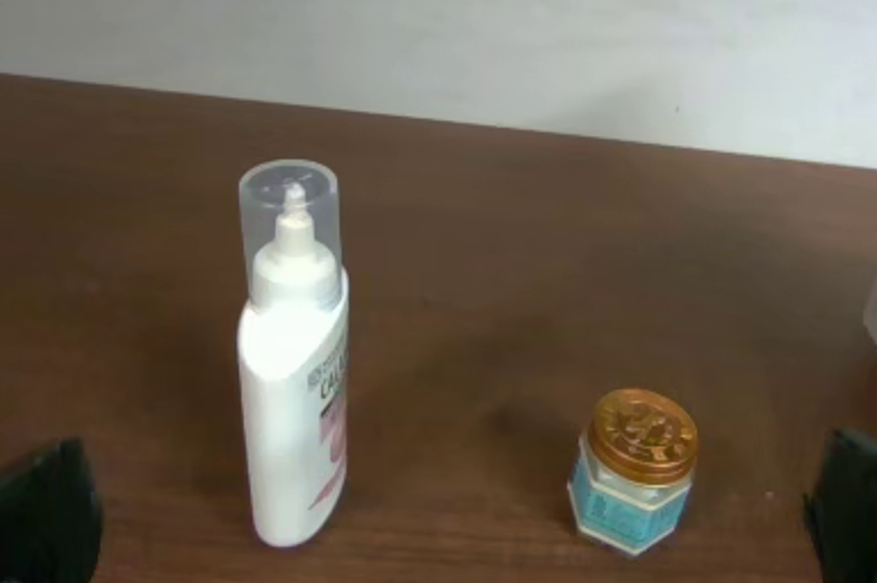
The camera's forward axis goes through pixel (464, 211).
Using a camera-centered coordinate system with x right, y up, z backward, where is the white bottle, in inches?
(-2.0, -1.2, -8.9)
In inches, what are the coordinates of the small gold-lidded jar in a camera-aligned frame (x right, y up, z backward) whose origin is the gripper's fingertip point?
(2.4, -2.5, -6.6)
